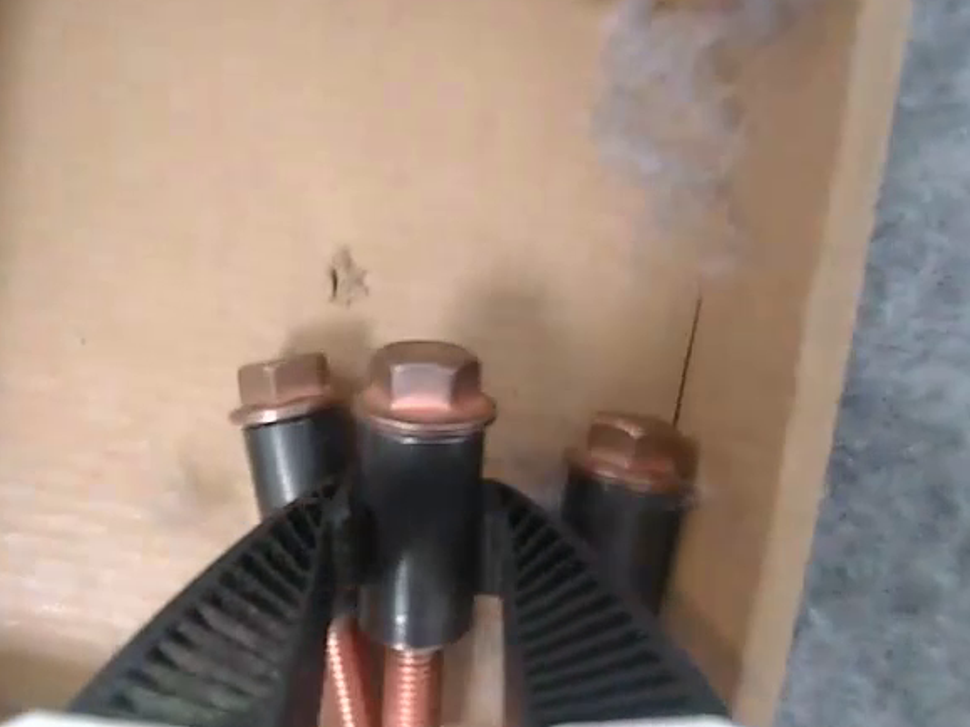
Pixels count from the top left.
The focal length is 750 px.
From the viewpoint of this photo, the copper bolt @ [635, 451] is 14.2 cm away.
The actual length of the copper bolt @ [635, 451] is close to 2.3 cm.
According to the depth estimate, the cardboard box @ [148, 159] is 16.3 cm from the camera.
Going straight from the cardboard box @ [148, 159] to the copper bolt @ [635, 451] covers 11.8 cm.
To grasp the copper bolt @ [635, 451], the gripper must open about 1.5 cm.
